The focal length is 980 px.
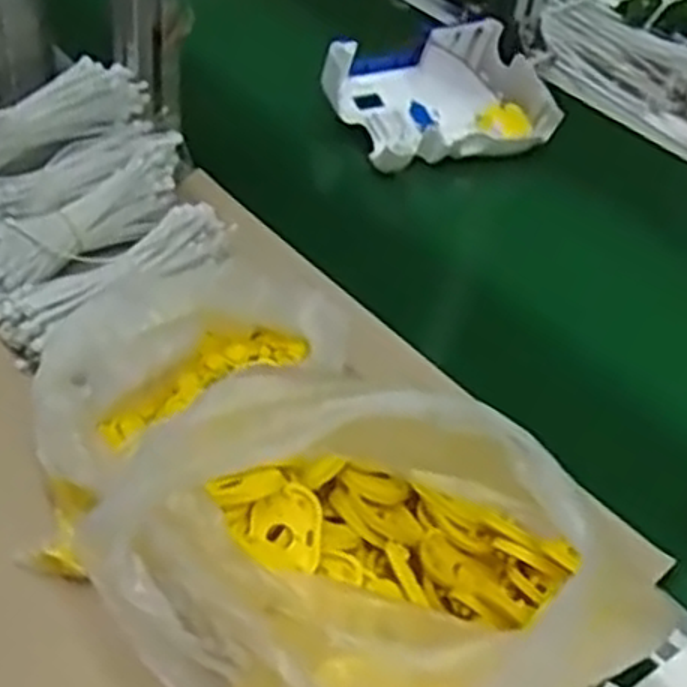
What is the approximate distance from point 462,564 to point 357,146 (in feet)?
1.556

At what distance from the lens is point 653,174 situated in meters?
0.924

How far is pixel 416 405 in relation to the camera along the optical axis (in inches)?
15.40

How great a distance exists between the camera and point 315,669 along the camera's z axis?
44.4cm

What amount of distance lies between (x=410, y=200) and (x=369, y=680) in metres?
0.537

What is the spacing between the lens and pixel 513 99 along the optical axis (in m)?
0.925

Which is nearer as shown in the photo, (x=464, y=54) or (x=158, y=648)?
(x=158, y=648)

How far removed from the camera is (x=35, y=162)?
2.443ft

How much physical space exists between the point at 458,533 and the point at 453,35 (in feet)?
1.873

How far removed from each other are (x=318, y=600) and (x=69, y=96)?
47.0 cm

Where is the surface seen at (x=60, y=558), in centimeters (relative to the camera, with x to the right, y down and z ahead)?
(-15.5, 11.8, 52.6)

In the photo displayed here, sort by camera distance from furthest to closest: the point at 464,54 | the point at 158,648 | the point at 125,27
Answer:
the point at 464,54 → the point at 125,27 → the point at 158,648

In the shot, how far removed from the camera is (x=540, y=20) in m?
1.058

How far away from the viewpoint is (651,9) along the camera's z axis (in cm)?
111.5

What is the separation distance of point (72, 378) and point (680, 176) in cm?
60.5

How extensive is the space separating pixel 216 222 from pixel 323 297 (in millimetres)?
108

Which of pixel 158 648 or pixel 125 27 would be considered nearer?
pixel 158 648

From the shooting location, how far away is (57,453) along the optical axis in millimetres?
564

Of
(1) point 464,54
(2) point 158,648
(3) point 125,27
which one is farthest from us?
(1) point 464,54

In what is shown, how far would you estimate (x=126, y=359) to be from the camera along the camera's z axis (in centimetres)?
57.7

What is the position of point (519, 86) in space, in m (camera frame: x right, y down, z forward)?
(0.159, -0.236, 0.924)

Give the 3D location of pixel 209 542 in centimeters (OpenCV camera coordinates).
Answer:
(-6.3, 9.2, 44.9)
